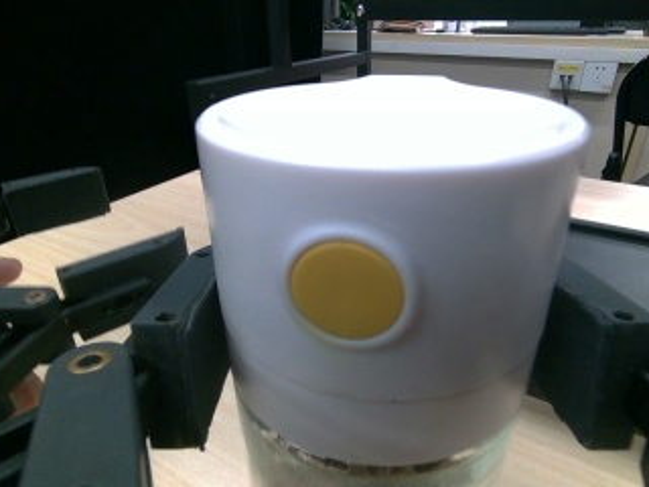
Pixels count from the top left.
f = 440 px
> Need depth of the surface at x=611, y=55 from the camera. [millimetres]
1285
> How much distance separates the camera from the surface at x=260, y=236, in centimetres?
6.0
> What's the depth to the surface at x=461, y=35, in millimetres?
1522
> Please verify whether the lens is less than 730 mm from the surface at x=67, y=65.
No
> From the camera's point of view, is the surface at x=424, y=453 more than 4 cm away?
Yes
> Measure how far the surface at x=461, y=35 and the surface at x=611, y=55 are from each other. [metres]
0.474
